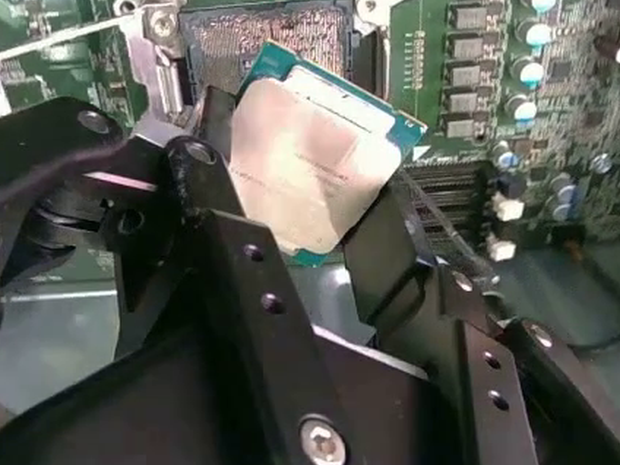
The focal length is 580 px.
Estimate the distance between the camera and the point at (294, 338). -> roughly 0.078 m
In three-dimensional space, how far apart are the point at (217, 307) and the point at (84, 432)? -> roughly 0.025 m
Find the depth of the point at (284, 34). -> roughly 0.197 m
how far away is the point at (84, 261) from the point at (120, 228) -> roughly 0.162 m
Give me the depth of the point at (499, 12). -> roughly 0.201 m
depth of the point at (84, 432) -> roughly 0.060 m
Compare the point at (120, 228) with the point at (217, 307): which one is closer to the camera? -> the point at (217, 307)
